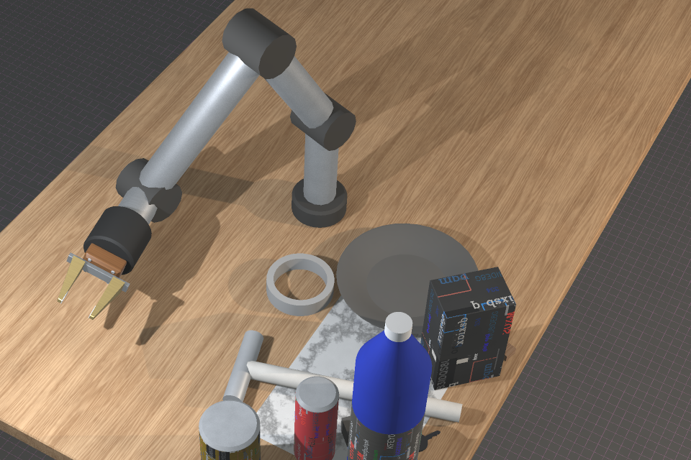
Query: Now find how far the box at (467, 326) is from the plate at (397, 270).
Result: Roughly 0.25 m
Query: closer to camera: the can at (315, 419) or the plate at (397, 270)?
Result: The can
Query: Need depth of the box at (467, 326) from the camera.
Result: Roughly 1.67 m
